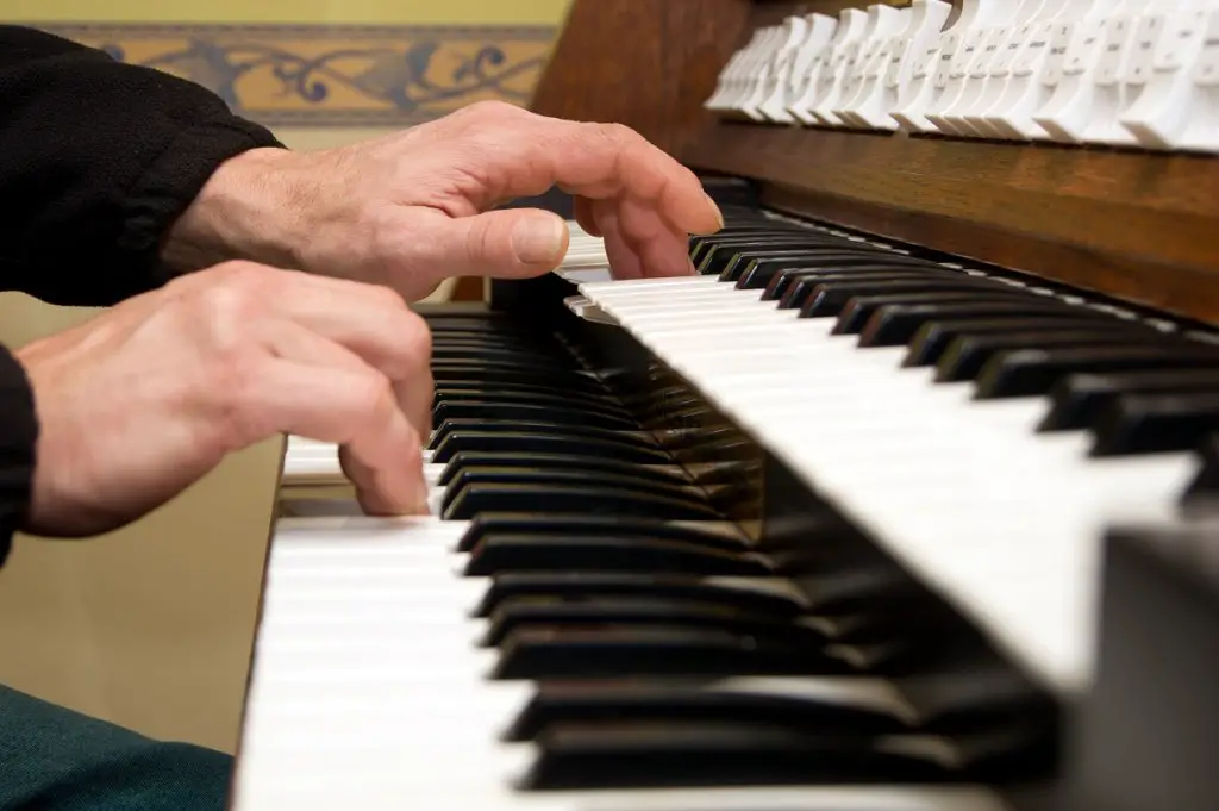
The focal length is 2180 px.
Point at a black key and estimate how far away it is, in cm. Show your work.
Pixel: (714, 758)
Endpoints: (539, 754), (949, 772)
Size in the image = sqrt((949 - 539)**2 + (772 - 754)**2) = 410 px
Real size ~ 8.5 cm
Depth = focal length * real size / size in the image = 2180 * 8.5 / 410 = 45.2 cm
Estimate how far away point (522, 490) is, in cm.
59.6
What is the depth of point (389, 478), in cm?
58.5
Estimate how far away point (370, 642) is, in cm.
51.6
